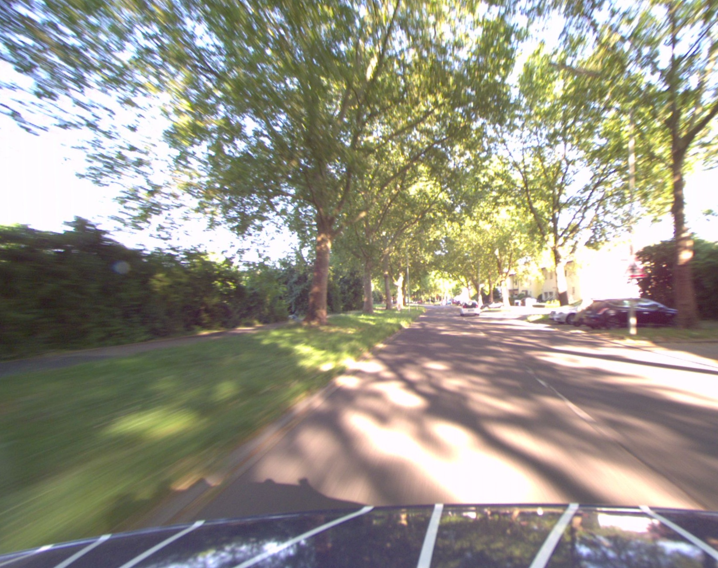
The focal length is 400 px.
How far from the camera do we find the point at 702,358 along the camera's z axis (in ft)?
27.1

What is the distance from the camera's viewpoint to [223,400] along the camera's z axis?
662 centimetres

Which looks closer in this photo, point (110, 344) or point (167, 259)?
point (110, 344)

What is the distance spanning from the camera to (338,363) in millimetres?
10148

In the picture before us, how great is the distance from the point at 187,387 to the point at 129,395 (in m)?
0.92

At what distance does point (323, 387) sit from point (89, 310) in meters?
11.3

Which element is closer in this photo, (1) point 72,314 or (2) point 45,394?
(2) point 45,394

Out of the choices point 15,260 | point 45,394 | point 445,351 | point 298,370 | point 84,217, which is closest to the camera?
point 45,394

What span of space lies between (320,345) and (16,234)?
10.3 meters

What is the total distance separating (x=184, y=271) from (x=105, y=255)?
517cm

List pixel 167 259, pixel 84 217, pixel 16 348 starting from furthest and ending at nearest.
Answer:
pixel 167 259, pixel 84 217, pixel 16 348

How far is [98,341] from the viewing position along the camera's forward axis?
15424 mm

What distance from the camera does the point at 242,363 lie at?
1057 cm

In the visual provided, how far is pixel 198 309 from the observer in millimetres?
22049

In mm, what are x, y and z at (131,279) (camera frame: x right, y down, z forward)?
(-8334, -79, 17478)

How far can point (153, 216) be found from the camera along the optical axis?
60.6 feet

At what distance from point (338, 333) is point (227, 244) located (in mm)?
8200

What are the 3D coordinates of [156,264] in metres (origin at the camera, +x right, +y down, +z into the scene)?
(-8.31, -0.73, 19.43)

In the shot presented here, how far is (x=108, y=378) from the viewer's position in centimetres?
863

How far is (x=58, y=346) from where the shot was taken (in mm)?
15017

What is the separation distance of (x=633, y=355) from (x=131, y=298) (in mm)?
17422

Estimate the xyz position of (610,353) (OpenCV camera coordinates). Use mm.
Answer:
(7068, 1930, 9883)

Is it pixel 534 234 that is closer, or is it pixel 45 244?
pixel 45 244
